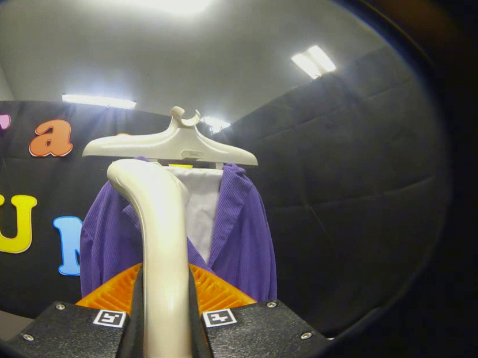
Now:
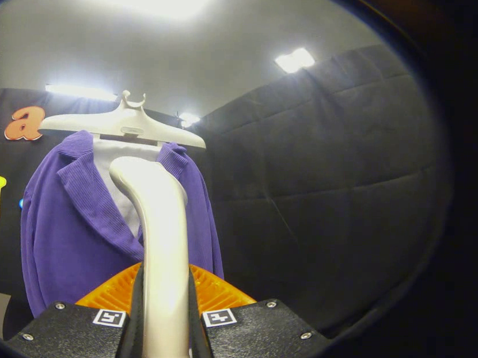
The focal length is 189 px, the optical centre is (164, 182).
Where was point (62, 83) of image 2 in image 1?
[79, 92]
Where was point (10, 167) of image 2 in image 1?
[40, 185]
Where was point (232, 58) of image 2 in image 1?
[248, 59]
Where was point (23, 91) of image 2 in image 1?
[44, 104]
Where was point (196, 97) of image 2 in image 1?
[216, 99]
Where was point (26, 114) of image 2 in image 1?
[50, 129]
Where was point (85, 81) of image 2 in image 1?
[102, 89]
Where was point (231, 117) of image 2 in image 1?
[263, 123]
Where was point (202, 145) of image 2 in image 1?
[255, 163]
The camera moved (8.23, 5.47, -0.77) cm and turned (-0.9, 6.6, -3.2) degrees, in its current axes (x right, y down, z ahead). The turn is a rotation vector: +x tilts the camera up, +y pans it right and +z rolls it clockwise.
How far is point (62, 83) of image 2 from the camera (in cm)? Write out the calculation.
Same point in image 1: (79, 92)
Lens distortion: too large to triangulate
Depth by eye ≈ 206.4 cm
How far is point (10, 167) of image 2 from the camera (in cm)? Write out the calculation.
Same point in image 1: (40, 185)
Lens distortion: too large to triangulate
Depth by eye ≈ 67.1 cm
